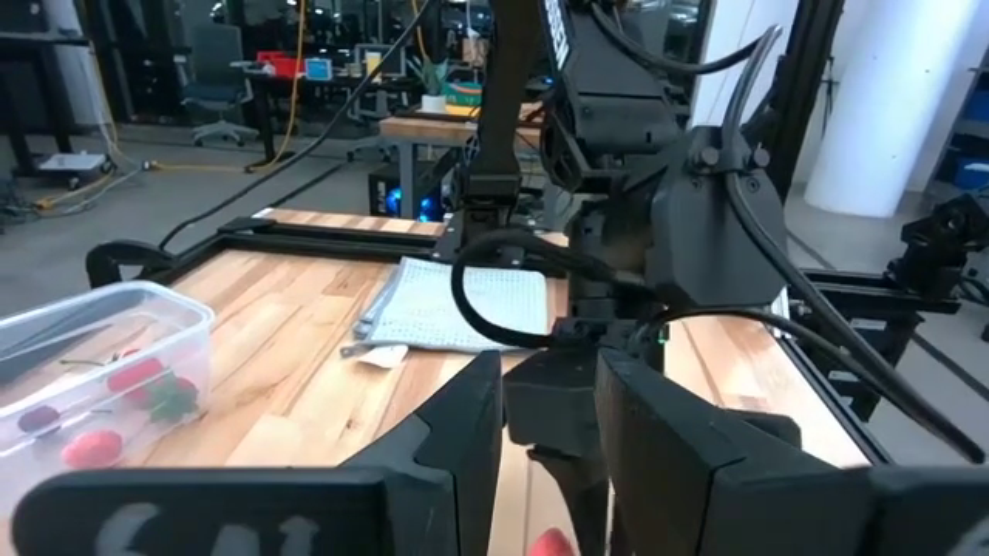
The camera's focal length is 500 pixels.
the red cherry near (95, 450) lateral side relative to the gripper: left
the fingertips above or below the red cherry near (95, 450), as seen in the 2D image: above
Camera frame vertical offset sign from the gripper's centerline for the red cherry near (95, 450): down
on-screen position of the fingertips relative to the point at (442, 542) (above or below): above
